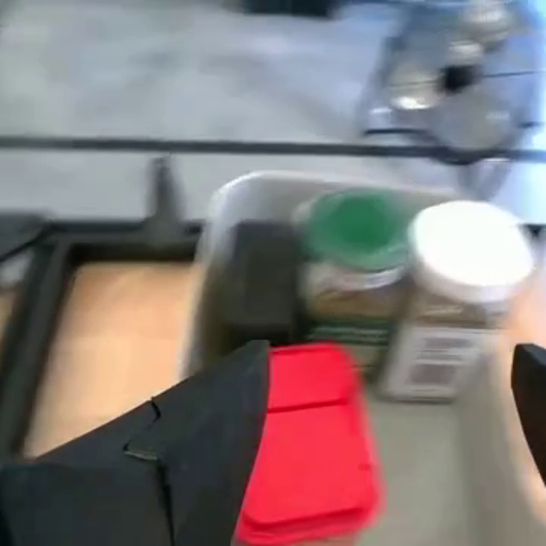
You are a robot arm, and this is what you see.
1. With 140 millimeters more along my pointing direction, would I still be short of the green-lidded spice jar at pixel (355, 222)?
No.
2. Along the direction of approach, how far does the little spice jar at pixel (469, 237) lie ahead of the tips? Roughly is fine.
9 centimeters.
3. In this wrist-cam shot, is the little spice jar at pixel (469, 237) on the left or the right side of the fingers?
Right.
